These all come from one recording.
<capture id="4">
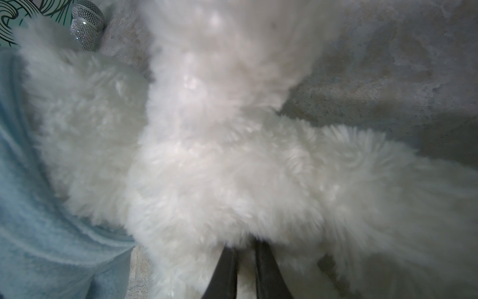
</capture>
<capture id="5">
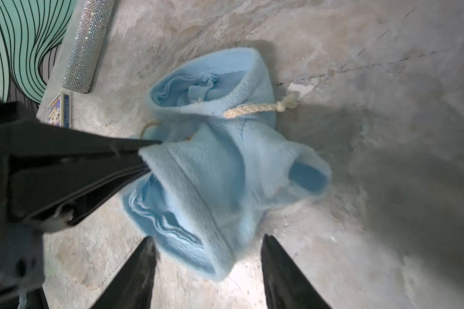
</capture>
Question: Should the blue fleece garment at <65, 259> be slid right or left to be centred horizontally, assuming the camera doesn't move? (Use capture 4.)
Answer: right

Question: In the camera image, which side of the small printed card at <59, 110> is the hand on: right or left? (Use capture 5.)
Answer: right

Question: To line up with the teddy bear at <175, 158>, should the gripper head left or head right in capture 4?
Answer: left

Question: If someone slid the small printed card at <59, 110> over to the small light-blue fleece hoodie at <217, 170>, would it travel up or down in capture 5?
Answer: down

